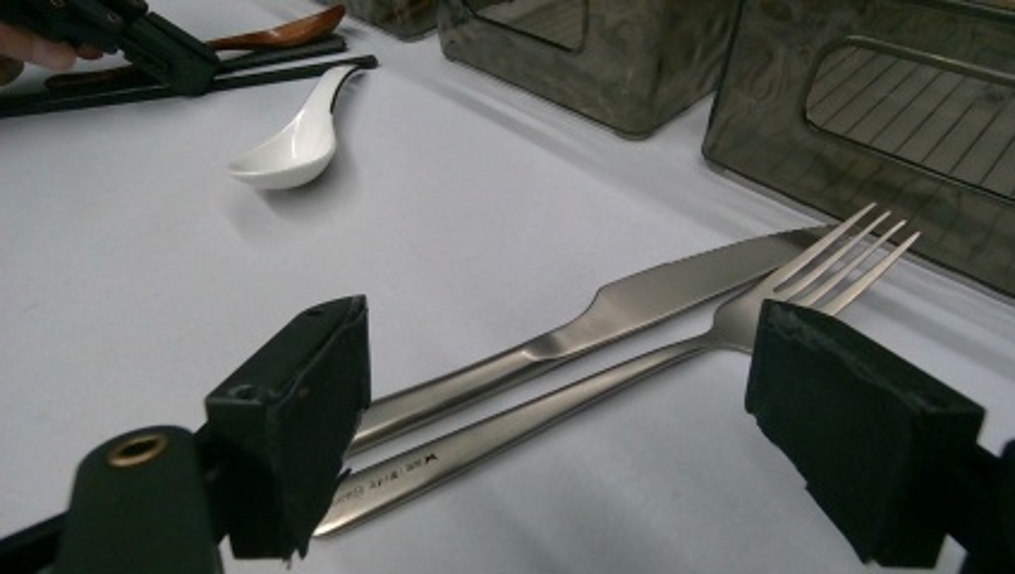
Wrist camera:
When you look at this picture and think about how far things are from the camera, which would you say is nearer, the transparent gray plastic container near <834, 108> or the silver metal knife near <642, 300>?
The silver metal knife
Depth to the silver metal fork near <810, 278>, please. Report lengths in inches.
6.7 inches
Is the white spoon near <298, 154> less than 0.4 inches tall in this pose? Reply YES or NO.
NO
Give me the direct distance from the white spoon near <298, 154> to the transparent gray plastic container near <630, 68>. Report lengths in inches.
6.0 inches
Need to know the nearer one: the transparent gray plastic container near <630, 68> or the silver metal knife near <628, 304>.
The silver metal knife
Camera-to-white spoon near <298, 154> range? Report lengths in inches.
9.5 inches
